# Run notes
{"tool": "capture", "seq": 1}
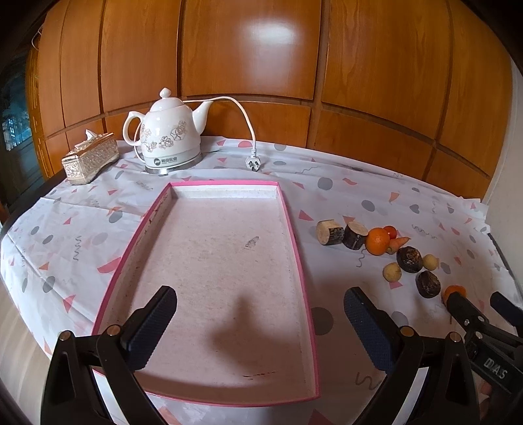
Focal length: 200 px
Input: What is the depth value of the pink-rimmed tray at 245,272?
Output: 21.2 cm
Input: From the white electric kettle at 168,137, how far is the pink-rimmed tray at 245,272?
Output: 32.9 cm
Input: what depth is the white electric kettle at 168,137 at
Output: 36.0 cm
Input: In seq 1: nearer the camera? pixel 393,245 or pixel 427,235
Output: Pixel 393,245
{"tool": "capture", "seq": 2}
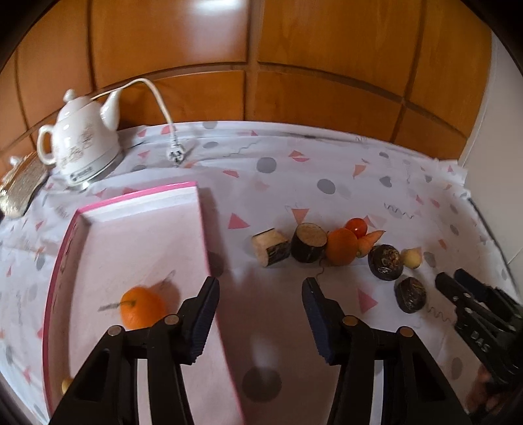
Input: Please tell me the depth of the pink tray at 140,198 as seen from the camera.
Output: 21.9 cm
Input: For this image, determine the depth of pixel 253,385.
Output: 11.9 cm
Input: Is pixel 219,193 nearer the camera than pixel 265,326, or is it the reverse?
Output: Pixel 265,326
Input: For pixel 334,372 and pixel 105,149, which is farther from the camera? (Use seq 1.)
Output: Pixel 105,149
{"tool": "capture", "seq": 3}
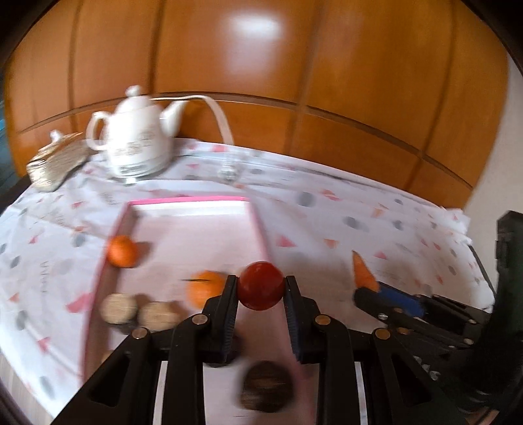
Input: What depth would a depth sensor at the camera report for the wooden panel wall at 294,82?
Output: 35.2 cm
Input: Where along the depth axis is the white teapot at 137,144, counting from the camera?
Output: 29.8 cm
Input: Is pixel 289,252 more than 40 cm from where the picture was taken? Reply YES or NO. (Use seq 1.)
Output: NO
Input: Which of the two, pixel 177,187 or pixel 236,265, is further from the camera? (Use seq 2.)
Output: Pixel 177,187
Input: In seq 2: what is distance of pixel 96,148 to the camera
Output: 24.8 cm
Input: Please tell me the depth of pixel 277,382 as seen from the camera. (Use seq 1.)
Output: 12.5 cm
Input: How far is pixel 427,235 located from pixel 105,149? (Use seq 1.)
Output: 84.0 cm
